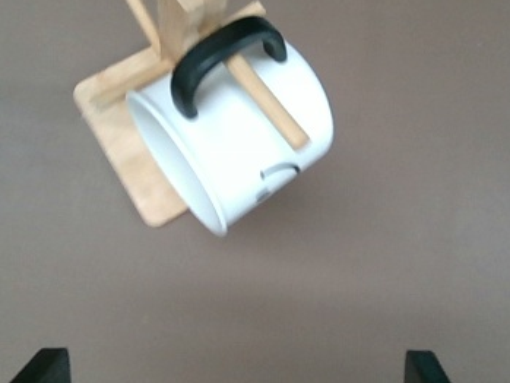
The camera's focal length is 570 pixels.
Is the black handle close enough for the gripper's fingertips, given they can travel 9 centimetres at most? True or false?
false
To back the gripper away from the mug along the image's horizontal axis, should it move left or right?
right
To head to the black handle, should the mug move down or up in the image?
up
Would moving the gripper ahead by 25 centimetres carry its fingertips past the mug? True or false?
true
